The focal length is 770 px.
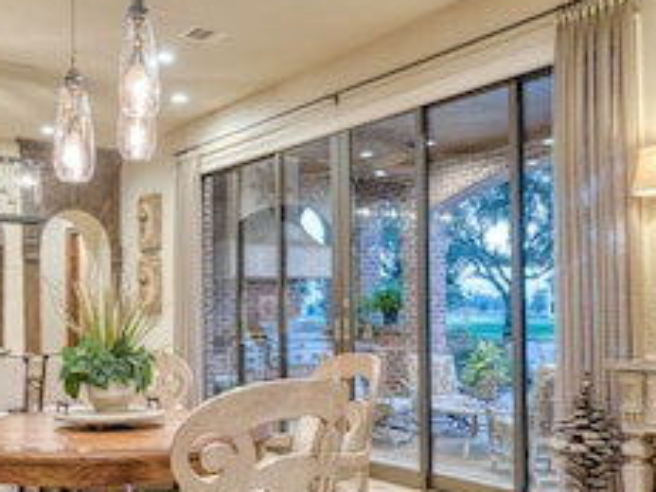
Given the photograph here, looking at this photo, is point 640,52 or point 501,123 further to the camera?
point 501,123

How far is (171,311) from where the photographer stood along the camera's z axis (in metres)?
7.37

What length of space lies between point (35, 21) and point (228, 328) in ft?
10.3

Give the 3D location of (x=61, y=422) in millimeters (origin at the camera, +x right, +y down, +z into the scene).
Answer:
(-982, 645, 2674)

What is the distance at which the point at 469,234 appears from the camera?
199 inches

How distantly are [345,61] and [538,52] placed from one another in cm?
164

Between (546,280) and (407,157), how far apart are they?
135cm

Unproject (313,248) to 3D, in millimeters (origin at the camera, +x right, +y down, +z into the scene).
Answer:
(-149, 44, 6127)

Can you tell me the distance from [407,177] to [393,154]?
205 millimetres

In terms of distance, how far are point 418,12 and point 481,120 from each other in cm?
76

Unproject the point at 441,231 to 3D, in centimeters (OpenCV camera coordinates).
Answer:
(70, -7, 521)

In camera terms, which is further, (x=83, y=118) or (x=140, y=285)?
(x=140, y=285)

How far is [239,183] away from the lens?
693 cm

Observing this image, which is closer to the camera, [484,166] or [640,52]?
[640,52]

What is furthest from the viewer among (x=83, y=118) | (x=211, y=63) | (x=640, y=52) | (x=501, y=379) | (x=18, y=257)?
(x=18, y=257)

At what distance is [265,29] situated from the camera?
16.8ft

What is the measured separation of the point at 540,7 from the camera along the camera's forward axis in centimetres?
448

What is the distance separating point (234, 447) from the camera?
1875 millimetres

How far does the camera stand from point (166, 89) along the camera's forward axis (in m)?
6.35

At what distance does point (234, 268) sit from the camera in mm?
6876

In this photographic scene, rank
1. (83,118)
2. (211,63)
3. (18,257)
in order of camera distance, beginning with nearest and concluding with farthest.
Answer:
(83,118)
(211,63)
(18,257)

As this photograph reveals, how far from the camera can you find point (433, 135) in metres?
5.26

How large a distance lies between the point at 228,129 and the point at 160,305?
1916 mm
